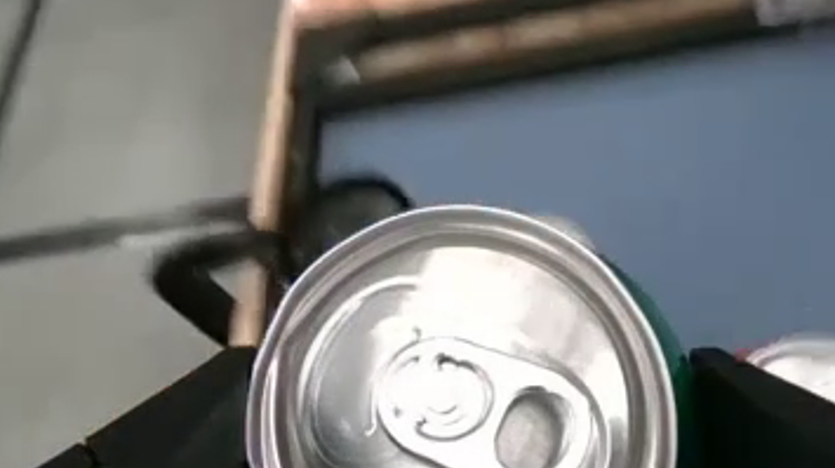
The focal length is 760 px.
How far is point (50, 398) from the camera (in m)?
1.44
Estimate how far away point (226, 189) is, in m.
1.57
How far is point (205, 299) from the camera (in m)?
0.48
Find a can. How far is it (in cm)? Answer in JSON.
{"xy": [473, 440], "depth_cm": 8.7}
